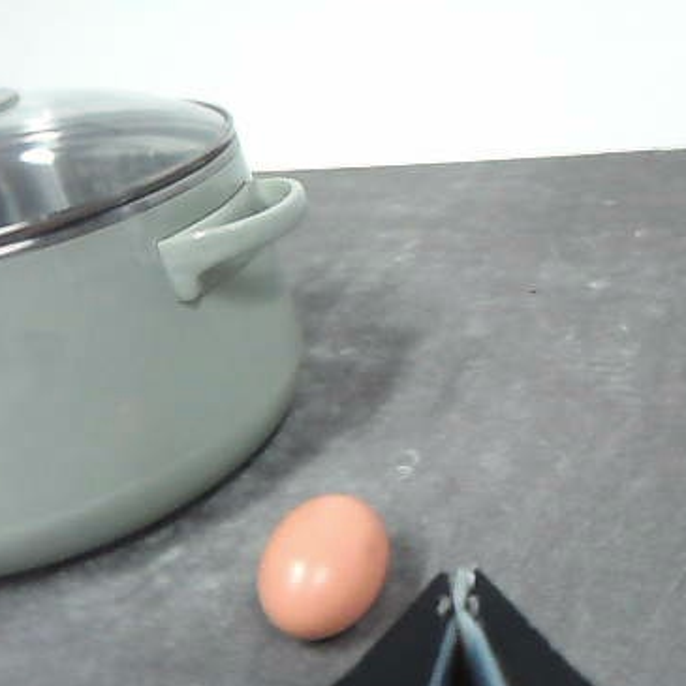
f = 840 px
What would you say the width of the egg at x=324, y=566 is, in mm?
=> It's about 43 mm across.
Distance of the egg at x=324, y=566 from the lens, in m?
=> Depth: 0.284 m.
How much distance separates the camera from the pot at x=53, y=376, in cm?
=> 29.8 cm or so.
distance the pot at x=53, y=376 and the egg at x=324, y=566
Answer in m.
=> Approximately 0.117 m.
